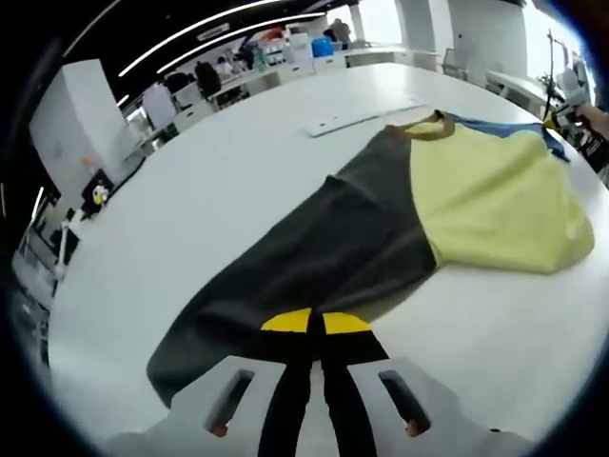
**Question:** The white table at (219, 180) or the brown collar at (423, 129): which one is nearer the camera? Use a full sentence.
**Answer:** Of the white table at (219, 180) and the brown collar at (423, 129), the camera is closer to the brown collar.

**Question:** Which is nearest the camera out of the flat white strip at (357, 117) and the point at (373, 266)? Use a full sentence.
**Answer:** Between the point at (373, 266) and the flat white strip at (357, 117), the nearer to the camera turns out to be the point at (373, 266).

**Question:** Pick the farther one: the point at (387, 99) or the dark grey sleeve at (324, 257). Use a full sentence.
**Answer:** Depth comparison of the point at (387, 99) and the dark grey sleeve at (324, 257): the farther is the point at (387, 99).

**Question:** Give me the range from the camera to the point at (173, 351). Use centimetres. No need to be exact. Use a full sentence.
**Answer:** In camera coordinates, the point at (173, 351) has a depth of 12 cm.

